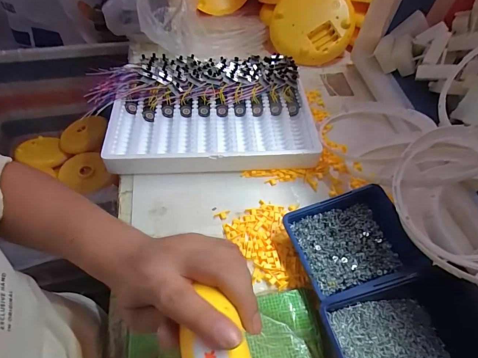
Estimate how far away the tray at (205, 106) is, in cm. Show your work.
Endpoints: (93, 108), (307, 102)
True size ~ 38.6 cm
Size in the image = sqrt((307 - 93)**2 + (108 - 102)**2) = 214 px
Focal length ~ 290 px
Depth = focal length * true size / size in the image = 290 * 38.6 / 214 = 52.3 cm
